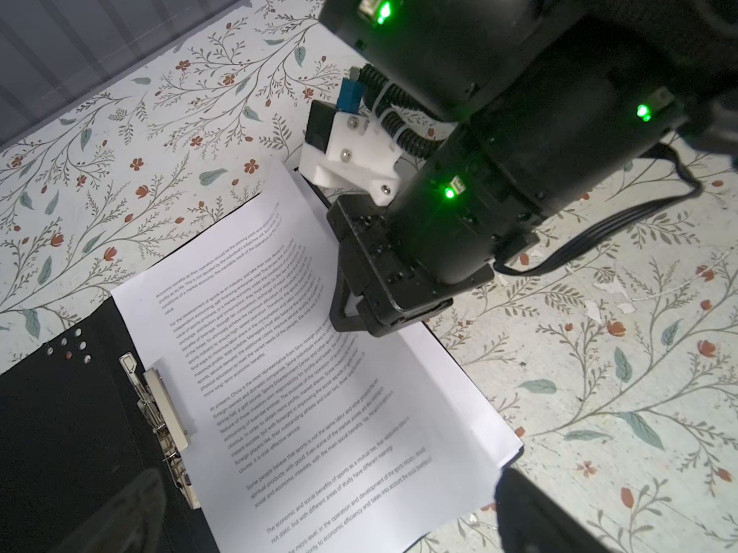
The lateral offset of the metal clip from the gripper fingertips is fourteen centimetres left.
Along the gripper's pointing direction, the metal clip lies ahead of the fingertips by fifteen centimetres.
